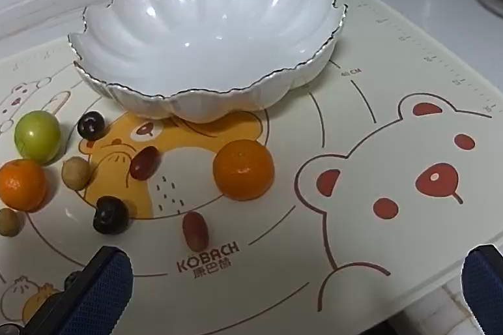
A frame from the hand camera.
Judging from the image, how far is the orange at [242, 169] from the green apple at [38, 137] in centimeters?
18.8
Check which of the white scalloped bowl and the green apple is farther from the camera.
white scalloped bowl
Can you estimate how wide the orange at [242, 169] actually is in centimeters?
4.5
